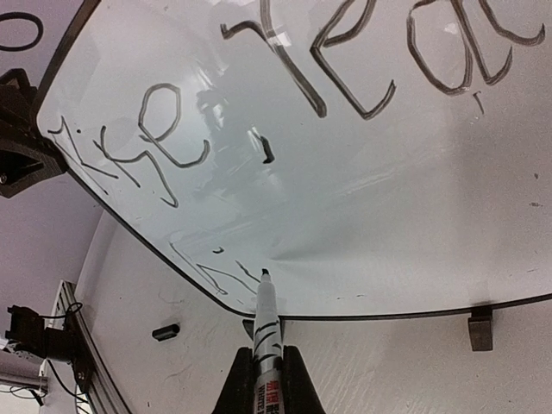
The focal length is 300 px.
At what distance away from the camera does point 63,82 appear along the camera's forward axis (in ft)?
0.326

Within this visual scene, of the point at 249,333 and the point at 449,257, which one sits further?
the point at 249,333

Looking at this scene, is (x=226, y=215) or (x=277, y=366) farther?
(x=226, y=215)

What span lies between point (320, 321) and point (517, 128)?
186 millimetres

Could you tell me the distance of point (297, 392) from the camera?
65mm

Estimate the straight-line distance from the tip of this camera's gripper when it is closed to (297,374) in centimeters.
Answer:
2.2

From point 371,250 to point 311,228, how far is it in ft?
0.097

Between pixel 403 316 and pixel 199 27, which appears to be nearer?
pixel 199 27

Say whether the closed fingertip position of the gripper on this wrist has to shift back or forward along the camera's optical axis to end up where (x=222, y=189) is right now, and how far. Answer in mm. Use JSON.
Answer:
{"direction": "forward", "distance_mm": 31}

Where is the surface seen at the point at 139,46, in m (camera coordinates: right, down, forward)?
(-0.043, -0.054, 0.082)

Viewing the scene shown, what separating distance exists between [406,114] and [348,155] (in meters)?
0.025

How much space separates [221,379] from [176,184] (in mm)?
207

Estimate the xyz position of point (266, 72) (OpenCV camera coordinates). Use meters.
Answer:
(-0.001, -0.039, 0.080)

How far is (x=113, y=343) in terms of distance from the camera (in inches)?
15.38

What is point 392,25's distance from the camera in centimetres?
6.0

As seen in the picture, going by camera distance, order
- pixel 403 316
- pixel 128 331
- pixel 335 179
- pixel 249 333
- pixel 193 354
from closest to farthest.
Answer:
pixel 335 179 → pixel 403 316 → pixel 249 333 → pixel 193 354 → pixel 128 331

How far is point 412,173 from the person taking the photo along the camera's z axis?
0.092 meters

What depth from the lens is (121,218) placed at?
0.172m

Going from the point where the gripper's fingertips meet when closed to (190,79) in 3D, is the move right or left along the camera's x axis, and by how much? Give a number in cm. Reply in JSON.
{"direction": "left", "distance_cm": 2.8}

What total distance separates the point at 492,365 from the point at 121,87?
0.787 ft

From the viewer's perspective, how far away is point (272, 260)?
0.517 ft

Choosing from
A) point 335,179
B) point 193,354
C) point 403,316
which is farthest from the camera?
point 193,354

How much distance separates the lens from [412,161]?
8.8 cm

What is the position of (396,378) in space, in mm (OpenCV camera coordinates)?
(84, 112, 162)

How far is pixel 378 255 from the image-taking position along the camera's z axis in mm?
130

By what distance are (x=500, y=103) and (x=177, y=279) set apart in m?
0.349

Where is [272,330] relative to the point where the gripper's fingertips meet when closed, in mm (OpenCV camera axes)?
(-1, -6, 8)
